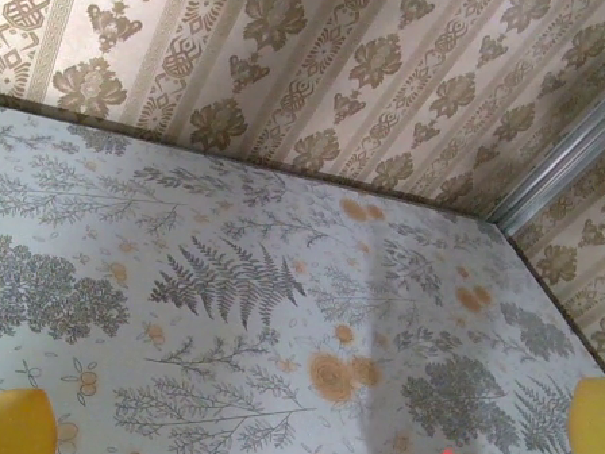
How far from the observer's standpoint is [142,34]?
0.49 meters

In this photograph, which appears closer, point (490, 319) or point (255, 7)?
point (255, 7)

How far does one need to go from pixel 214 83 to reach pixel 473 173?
0.46 m

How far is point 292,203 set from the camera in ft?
1.98

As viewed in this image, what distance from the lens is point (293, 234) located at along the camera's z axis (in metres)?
0.56

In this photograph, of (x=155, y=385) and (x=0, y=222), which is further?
(x=0, y=222)

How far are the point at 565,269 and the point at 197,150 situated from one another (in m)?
0.61

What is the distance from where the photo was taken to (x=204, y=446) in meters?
0.34

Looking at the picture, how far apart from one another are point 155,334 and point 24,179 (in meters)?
0.17

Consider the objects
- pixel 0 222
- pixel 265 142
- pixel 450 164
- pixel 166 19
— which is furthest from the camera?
pixel 450 164

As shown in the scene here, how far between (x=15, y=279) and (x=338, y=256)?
1.061 ft

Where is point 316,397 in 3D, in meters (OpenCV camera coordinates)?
(0.011, 0.136, 0.422)

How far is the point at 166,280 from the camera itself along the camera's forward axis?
16.75 inches

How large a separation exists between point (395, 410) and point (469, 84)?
1.417 ft

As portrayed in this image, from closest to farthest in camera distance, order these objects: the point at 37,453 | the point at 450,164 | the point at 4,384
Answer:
the point at 37,453
the point at 4,384
the point at 450,164

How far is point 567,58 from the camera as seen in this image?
0.70 meters

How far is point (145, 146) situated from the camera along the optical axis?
1.746 feet

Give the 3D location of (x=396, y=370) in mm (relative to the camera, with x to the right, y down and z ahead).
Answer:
(88, 135, 496)

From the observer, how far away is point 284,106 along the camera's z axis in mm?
606

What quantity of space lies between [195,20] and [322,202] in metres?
0.25

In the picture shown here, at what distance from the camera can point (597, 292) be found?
2.629ft

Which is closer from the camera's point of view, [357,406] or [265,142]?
[357,406]

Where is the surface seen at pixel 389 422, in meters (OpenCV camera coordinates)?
(0.073, 0.165, 0.446)
